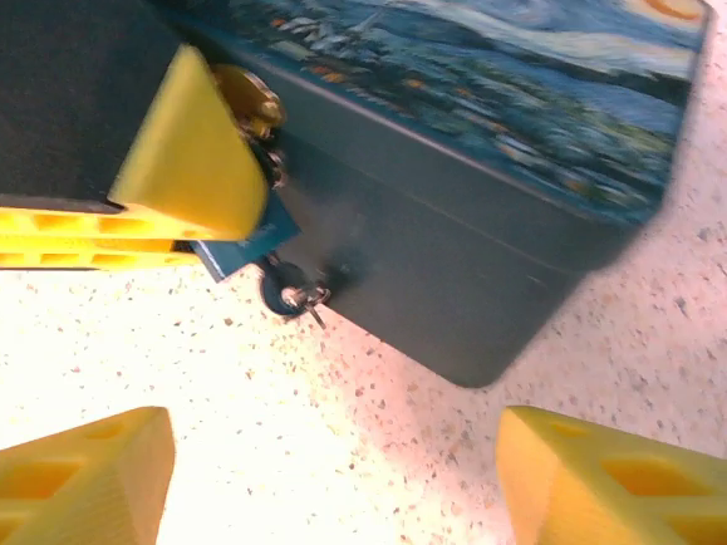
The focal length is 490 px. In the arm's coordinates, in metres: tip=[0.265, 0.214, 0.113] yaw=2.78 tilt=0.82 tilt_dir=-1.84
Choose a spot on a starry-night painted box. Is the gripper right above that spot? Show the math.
Starry-night painted box: at (485, 96)
Where the gripper would land: (362, 430)
Offset right in the picture ≈ 0.033 m
Offset up in the picture ≈ 0.064 m
Picture right, in the arm's axes = (cos(yaw), sin(yaw)) = (cos(2.78), sin(2.78)) = (-0.935, 0.354)
Picture up, in the arm's axes = (-sin(yaw), cos(yaw)) = (-0.354, -0.935)
Move = offset right × picture right + offset up × picture up = 0.033 × (-0.935, 0.354) + 0.064 × (-0.354, -0.935) = (-0.054, -0.048) m
New position = tip + move = (0.265, 0.214) + (-0.054, -0.048) = (0.211, 0.166) m
Length of the move = √((-0.054)² + (-0.048)²) = 0.072 m
Lined up (within 0.02 m)? 0.072 ≥ 0.02, so no
